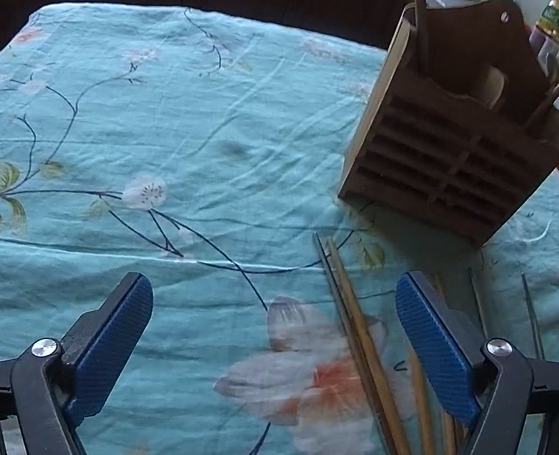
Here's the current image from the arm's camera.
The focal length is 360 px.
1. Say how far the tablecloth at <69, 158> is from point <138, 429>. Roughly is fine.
19 cm
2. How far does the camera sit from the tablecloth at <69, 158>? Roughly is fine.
22 cm
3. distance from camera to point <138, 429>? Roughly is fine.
14 cm
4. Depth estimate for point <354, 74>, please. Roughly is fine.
40 cm
